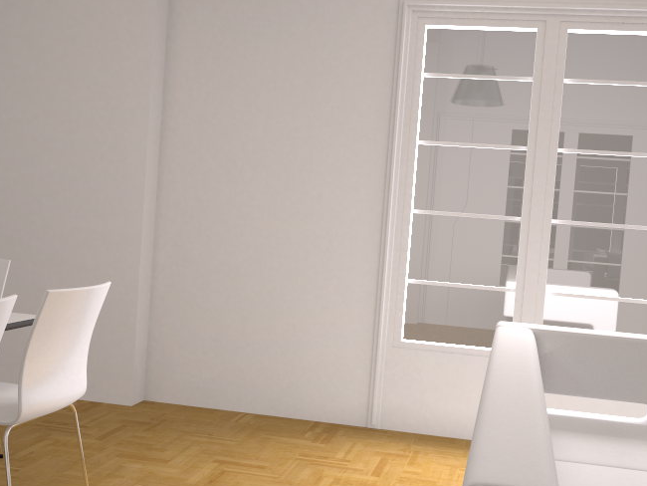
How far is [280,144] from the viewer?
5.30 m

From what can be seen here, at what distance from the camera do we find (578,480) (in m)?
2.57

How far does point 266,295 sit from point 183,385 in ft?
2.56

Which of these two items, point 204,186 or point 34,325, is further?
point 204,186

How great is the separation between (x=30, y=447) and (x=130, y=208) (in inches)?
62.3

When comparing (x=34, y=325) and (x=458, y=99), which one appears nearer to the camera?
(x=34, y=325)

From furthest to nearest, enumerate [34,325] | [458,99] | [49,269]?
[49,269]
[458,99]
[34,325]

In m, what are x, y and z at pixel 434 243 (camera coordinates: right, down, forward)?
(0.65, 0.00, 5.16)

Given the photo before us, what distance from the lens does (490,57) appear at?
507 centimetres

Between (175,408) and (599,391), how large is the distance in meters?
2.76

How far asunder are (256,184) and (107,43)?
122 centimetres

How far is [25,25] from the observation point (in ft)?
17.9

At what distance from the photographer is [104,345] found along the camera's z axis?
5377 millimetres

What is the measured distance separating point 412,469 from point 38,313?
218 cm

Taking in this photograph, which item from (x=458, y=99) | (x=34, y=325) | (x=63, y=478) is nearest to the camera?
(x=34, y=325)

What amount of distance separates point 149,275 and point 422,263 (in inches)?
66.2

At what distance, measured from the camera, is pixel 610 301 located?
495 centimetres

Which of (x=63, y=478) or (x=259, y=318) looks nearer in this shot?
(x=63, y=478)

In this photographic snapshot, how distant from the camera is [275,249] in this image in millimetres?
5320

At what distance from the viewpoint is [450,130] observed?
5129mm

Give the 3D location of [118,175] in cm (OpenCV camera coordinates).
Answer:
(-123, -40, 533)

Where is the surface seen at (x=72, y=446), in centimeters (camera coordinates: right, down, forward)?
(-125, 101, 441)

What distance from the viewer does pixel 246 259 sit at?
5.36m
